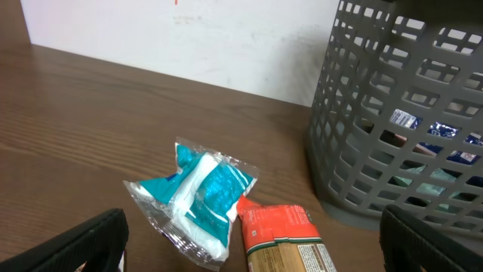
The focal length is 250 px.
Operator: The dark grey lattice basket at pixel (371, 63) would fall on which page of a book spread, left or right, if the image is printed as-is?
Robot: right
Operator: With the camera held level facing north, which way from centre lies the dark grey lattice basket at pixel (371, 63), west or east?
Robot: east
